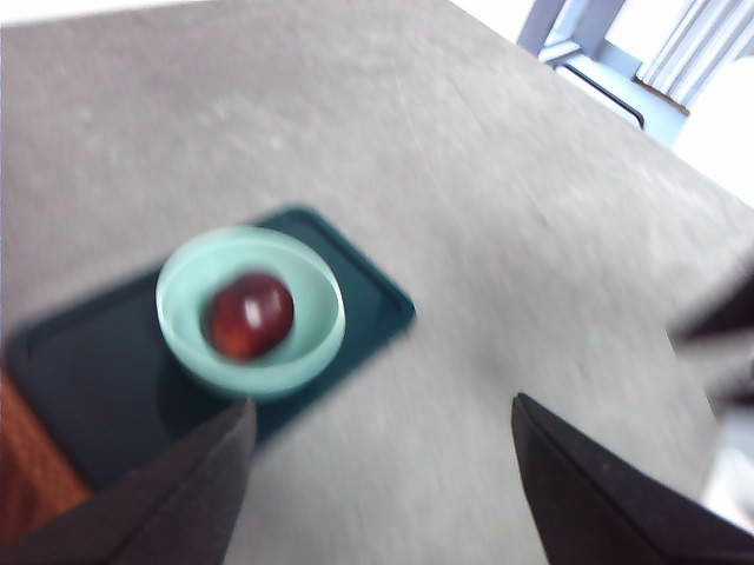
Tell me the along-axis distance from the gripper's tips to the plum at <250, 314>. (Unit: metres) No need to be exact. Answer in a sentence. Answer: The plum at <250, 314> lies ahead of the gripper tips, along the gripper axis, by 0.22 m.
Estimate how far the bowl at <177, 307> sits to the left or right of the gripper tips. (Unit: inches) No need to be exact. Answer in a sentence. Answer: The TCP must translate sideways to align with the bowl at <177, 307>, by 6 in to the left.
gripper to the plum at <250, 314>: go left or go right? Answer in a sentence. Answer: To bring the tool in line with the plum at <250, 314>, nudge it left.
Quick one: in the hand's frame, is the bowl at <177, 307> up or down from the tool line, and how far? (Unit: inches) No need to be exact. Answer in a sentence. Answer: The TCP, moving up or down in the gripper's own frame to center on the bowl at <177, 307>, needs to go 3 in down.
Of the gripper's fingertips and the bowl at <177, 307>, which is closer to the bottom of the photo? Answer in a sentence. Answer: The gripper's fingertips are nearer the bottom of the photo than the bowl at <177, 307>.
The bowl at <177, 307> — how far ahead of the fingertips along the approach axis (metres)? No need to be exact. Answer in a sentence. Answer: The bowl at <177, 307> lies ahead of the gripper tips, along the gripper axis, by 0.23 m.
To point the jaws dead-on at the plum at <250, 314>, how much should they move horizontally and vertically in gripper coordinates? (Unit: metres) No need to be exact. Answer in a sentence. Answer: In the end effector's frame, pointing the fingers straight at the plum at <250, 314> calls for a shift of 0.09 m to the left and 0.07 m down.
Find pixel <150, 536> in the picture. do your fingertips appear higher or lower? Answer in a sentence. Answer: The fingertips are higher in the picture.
